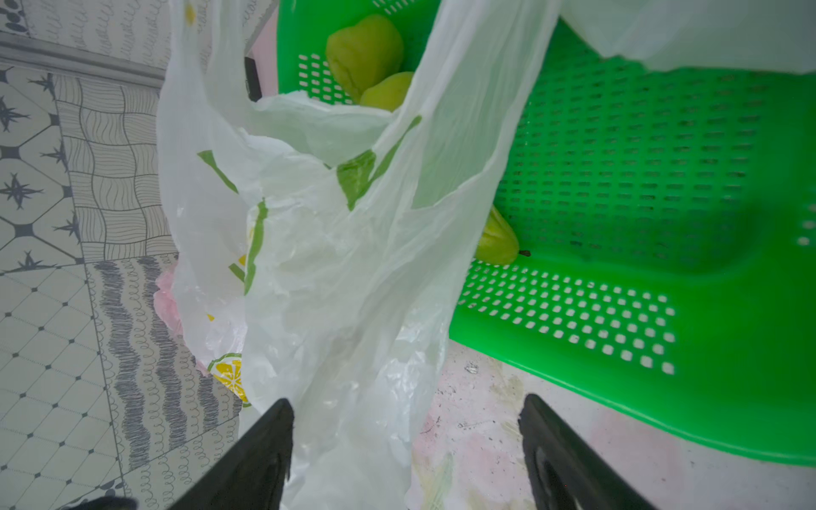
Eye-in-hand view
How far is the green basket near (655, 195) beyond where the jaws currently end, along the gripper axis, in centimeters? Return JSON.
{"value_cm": 11.0}

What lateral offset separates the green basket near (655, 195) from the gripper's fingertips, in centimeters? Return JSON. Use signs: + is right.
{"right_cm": 15.4}

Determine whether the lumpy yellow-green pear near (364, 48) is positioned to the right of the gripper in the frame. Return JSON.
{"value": false}

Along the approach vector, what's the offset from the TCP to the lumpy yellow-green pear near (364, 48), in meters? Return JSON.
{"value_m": 0.225}

